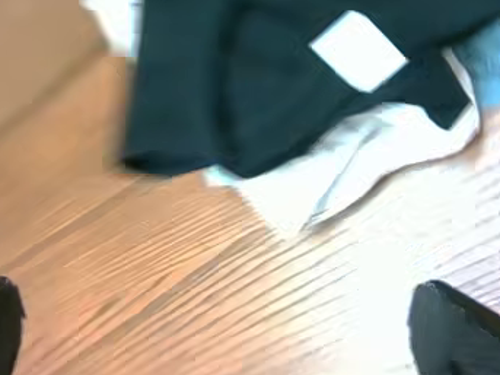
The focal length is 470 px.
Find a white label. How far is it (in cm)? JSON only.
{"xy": [353, 45], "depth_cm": 24.0}
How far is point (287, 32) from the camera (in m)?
0.263
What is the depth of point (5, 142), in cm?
59.5
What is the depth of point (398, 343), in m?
0.337
